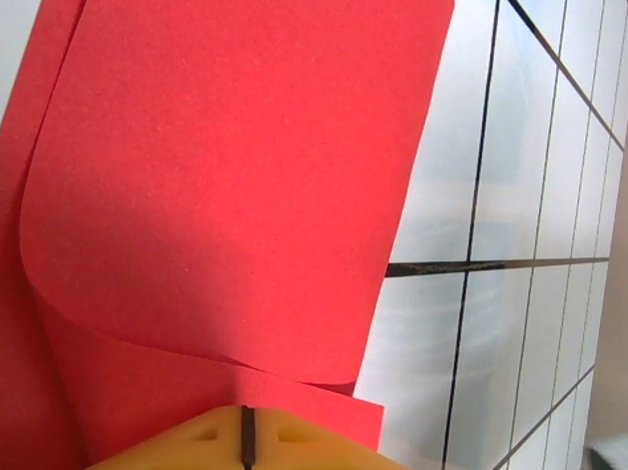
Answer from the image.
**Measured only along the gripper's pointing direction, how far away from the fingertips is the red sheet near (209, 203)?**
0.5 inches

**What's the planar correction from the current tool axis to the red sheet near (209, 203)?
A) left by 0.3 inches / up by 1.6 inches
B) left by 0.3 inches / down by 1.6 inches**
A

